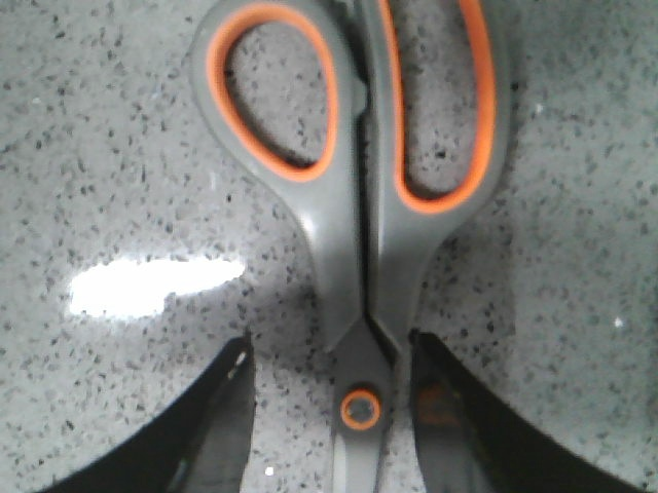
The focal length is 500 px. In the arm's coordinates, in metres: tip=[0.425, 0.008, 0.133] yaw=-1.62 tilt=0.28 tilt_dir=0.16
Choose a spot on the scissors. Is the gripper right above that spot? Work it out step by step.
Scissors: at (368, 274)
Spot straight below the gripper: (339, 347)
Offset right in the picture: about 0.008 m
Offset up in the picture: about 0.019 m
Picture right, in the arm's axes = (cos(yaw), sin(yaw)) = (cos(-1.62), sin(-1.62)) = (-0.049, -0.999)
Picture up, in the arm's axes = (-sin(yaw), cos(yaw)) = (0.999, -0.049)
Move = offset right * picture right + offset up * picture up = 0.008 * (-0.049, -0.999) + 0.019 * (0.999, -0.049) = (0.019, -0.009) m
New position = tip + move = (0.425, 0.008) + (0.019, -0.009) = (0.444, -0.001) m
Length of the move = sqrt(0.019^2 + (-0.009)^2) = 0.021 m
Lined up (within 0.02 m)? 0.021 >= 0.02, so no
